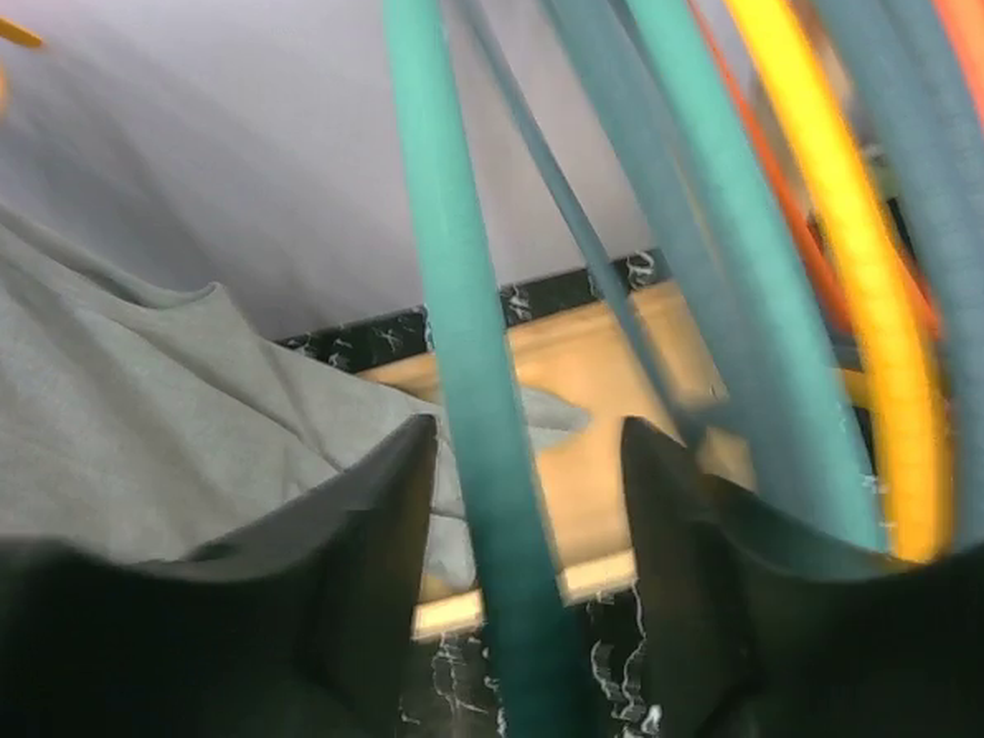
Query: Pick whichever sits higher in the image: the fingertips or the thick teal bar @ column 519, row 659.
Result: the fingertips
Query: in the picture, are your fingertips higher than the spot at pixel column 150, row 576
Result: yes
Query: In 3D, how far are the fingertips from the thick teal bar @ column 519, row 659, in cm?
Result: 5.4
